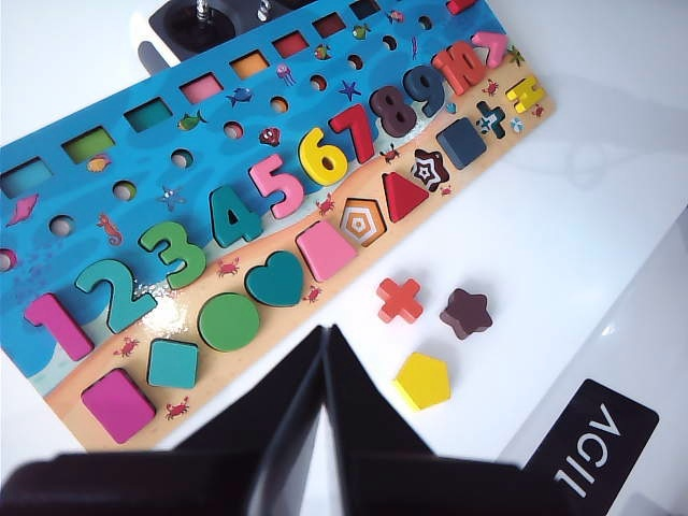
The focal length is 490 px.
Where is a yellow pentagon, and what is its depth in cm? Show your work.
Location: (421, 381)
Endpoints: (408, 358), (441, 402)
Span in the image = sqrt((441 - 408)^2 + (402 - 358)^2) = 55 px
True span: about 3.2 cm
Distance from the camera = focal length * true span / span in the image = 490 * 3.2 / 55 = 28.5 cm
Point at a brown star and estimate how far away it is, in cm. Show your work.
Location: (464, 314)
Endpoints: (451, 295), (484, 330)
Span in the image = sqrt((484 - 451)^2 + (330 - 295)^2) = 48 px
True span: about 3.1 cm
Distance from the camera = focal length * true span / span in the image = 490 * 3.1 / 48 = 31.6 cm
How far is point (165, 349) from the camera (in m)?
0.270
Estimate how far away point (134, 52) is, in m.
0.351
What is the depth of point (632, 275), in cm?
38.6
